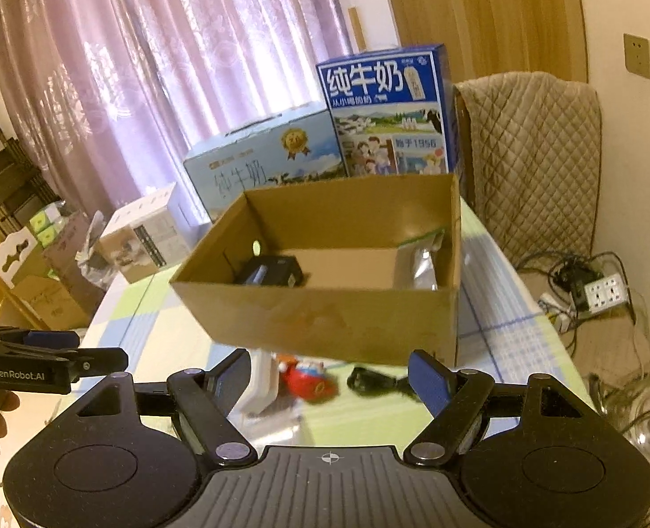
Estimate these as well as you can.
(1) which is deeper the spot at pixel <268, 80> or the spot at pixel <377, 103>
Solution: The spot at pixel <268, 80> is further.
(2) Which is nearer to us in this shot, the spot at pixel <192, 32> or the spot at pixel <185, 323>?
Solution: The spot at pixel <185, 323> is the nearer one.
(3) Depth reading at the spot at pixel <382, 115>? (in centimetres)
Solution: I'd say 54.7 cm.
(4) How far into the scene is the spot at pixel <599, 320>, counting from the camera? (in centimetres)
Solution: Close to 61.1 cm.
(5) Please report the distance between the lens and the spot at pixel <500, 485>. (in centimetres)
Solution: I'd say 4.2 cm.
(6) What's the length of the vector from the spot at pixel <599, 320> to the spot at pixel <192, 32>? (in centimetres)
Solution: Best guess: 178.7 cm.
